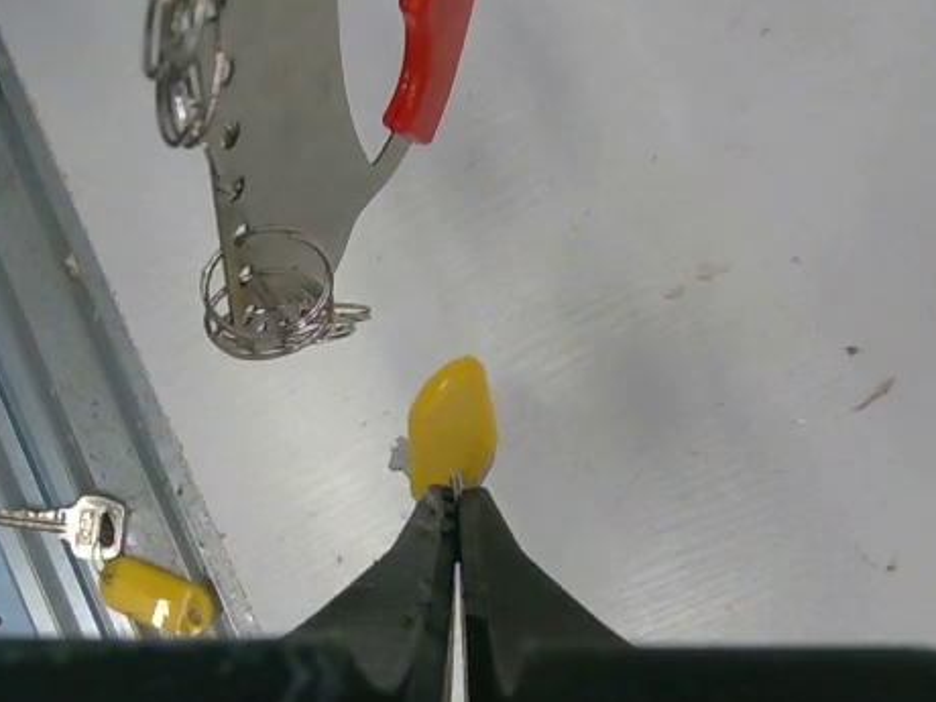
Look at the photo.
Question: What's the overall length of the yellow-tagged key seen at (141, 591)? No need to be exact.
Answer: About 48 mm.

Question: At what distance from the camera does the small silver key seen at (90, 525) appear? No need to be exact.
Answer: About 306 mm.

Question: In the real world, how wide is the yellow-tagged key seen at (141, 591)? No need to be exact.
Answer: About 22 mm.

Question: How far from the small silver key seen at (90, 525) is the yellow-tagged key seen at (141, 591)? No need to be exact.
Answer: About 33 mm.

